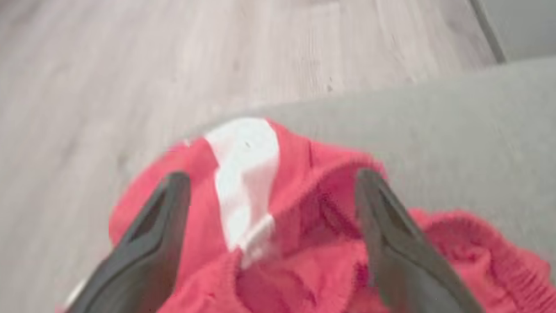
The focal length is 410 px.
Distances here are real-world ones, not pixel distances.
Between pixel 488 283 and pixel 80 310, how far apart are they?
0.172 meters

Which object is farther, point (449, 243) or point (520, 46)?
point (520, 46)

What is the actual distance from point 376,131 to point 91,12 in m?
1.448

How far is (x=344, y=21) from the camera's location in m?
1.041

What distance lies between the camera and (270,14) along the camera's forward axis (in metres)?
1.141

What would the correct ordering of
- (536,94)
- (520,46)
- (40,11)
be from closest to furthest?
(536,94)
(520,46)
(40,11)

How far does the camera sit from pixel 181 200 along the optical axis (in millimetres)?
97

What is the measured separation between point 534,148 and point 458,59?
0.697 metres

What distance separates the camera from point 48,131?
3.507 feet

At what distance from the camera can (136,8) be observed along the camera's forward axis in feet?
4.475

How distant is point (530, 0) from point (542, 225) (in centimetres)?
47.6

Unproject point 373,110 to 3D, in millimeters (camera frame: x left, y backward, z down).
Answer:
(-73, -315, -35)

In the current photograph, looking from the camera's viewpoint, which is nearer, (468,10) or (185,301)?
(185,301)

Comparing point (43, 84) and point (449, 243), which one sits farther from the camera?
point (43, 84)

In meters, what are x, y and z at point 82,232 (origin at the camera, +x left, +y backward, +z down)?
(0.401, -0.835, 0.156)

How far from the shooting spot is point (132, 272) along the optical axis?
0.242 ft

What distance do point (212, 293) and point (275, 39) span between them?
970 millimetres

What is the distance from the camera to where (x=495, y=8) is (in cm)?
69.3

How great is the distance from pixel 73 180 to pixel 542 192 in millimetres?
941

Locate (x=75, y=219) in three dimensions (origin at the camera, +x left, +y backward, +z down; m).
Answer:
(0.430, -0.861, 0.134)

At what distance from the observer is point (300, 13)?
43.60 inches

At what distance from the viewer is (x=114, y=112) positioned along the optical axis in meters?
1.050

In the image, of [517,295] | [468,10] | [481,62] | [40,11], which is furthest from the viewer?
[40,11]
